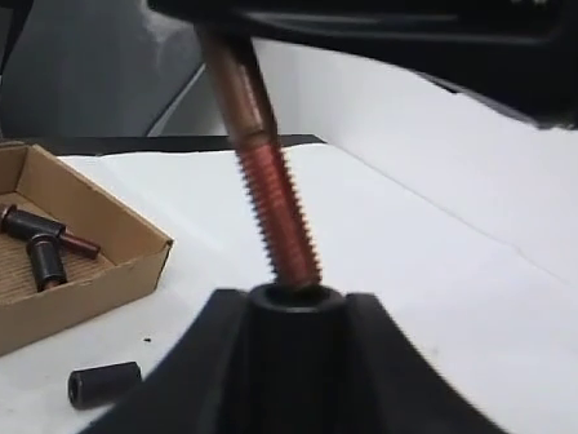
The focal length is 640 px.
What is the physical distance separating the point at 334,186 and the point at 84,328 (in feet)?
1.284

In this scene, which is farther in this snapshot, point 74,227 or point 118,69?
point 118,69

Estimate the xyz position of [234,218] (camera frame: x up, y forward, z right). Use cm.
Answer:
(-0.2, 56.5, -4.9)

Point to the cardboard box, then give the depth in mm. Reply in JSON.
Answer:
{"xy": [62, 297], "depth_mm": 353}

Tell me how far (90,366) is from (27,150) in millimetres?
195

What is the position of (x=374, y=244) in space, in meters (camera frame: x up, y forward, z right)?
(-0.026, 0.612, 0.082)

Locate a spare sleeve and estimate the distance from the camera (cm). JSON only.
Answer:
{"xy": [103, 384], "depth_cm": 32.6}

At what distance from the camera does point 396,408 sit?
8.1cm

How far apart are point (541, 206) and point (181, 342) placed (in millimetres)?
671

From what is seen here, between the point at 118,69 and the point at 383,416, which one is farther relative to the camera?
the point at 118,69

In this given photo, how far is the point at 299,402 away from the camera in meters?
0.107

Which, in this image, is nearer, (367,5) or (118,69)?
(367,5)

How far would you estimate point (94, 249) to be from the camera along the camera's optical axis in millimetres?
436

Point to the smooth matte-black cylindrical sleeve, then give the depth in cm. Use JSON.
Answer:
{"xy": [290, 430], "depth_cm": 10.8}

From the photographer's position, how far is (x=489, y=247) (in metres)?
0.702

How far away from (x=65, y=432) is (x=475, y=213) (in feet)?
1.822

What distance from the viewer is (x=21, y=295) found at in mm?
385

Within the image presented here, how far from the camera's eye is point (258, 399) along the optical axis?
0.360 feet

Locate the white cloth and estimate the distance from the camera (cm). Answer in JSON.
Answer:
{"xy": [514, 273], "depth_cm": 65.9}

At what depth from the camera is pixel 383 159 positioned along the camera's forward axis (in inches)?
32.28

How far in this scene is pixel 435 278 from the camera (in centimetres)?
58.8
